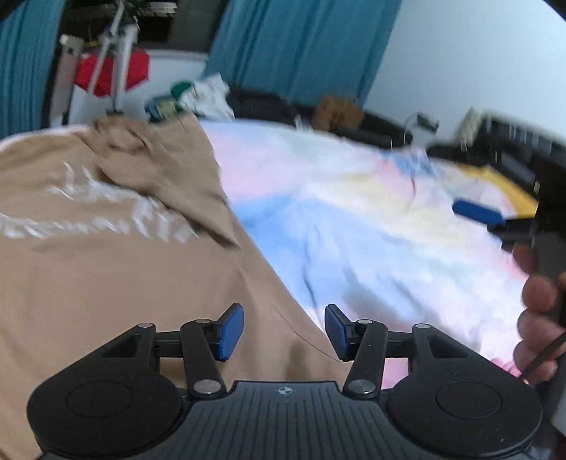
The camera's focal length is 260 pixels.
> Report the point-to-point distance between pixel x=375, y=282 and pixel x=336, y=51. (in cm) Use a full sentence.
A straight line from pixel x=375, y=282 to pixel x=336, y=51 would be 223.5 centimetres long.
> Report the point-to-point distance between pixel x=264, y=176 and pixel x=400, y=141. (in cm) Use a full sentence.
A straight line from pixel x=264, y=176 to pixel x=400, y=141 would be 164.2 centimetres long.
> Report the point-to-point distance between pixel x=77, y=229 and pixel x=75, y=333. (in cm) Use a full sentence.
A straight line from pixel x=77, y=229 to pixel x=75, y=333 would be 13.8 centimetres long.
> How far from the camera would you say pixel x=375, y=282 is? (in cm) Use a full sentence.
The distance between the lens and pixel x=375, y=282 is 33.4 centimetres.
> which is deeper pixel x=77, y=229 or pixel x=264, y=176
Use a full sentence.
Comparing pixel x=77, y=229 with pixel x=264, y=176, the object at greater depth is pixel x=264, y=176.
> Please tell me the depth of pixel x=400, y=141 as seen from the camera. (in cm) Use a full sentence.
The distance between the lens and pixel x=400, y=141 is 172.7 centimetres.
